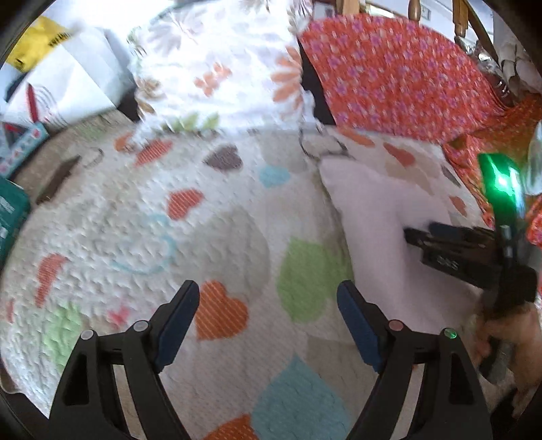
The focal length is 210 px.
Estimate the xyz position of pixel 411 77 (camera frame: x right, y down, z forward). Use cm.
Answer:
(38.6, -40.1, 34.9)

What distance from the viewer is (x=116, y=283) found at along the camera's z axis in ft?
0.616

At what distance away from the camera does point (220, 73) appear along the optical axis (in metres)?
0.336

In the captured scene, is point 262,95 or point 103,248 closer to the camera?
point 103,248

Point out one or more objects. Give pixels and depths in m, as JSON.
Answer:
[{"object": "cloth", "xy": [373, 217], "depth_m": 0.208}]

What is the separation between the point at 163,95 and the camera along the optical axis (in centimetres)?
35.3

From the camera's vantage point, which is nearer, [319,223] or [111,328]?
[111,328]

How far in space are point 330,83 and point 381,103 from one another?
0.154 m

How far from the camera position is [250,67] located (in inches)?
12.98

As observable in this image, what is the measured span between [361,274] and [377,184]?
0.473ft

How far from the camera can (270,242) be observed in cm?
24.0

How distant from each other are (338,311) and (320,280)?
0.039 metres

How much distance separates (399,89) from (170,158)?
0.591 meters

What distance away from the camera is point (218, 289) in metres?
0.197

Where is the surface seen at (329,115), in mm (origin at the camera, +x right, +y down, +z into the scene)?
(165, -298, 488)

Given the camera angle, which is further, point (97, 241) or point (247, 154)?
point (247, 154)

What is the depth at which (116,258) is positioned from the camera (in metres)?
0.211

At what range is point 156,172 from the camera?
0.322 metres
